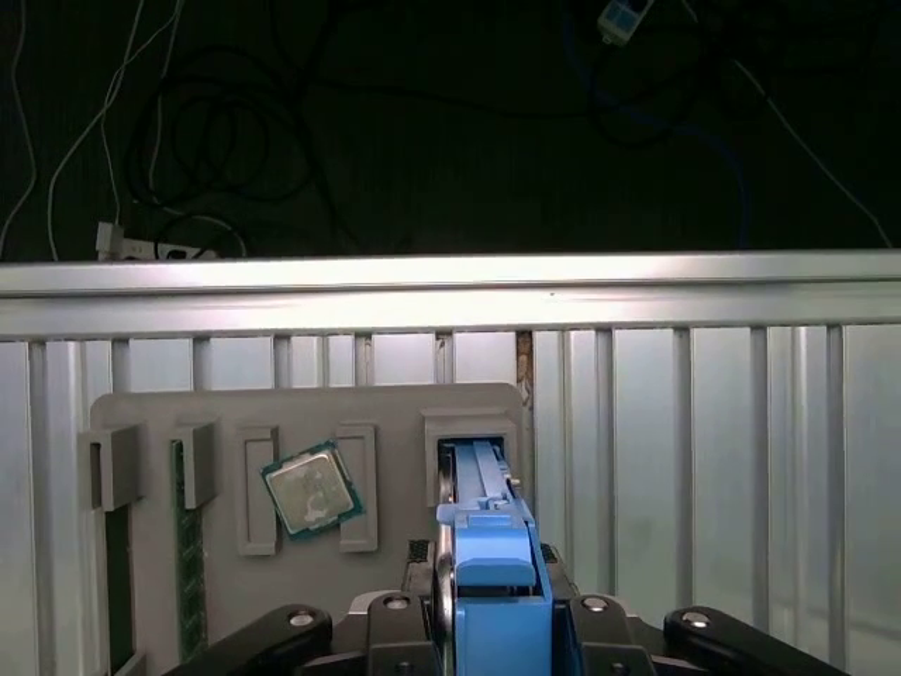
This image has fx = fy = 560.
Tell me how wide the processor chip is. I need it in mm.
36

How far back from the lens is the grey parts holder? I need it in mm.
264

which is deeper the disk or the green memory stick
green memory stick

